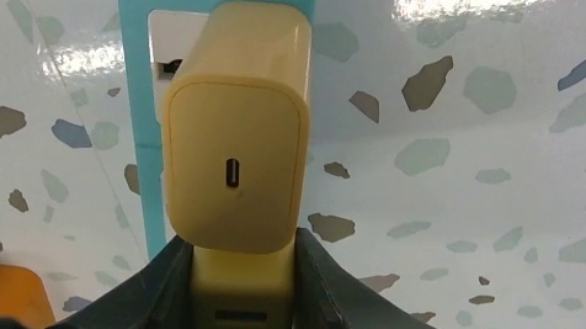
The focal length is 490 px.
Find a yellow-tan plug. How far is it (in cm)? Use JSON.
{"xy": [236, 99], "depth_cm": 8.5}
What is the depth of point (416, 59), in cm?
15.1
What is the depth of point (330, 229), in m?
0.198
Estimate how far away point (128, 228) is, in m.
0.212
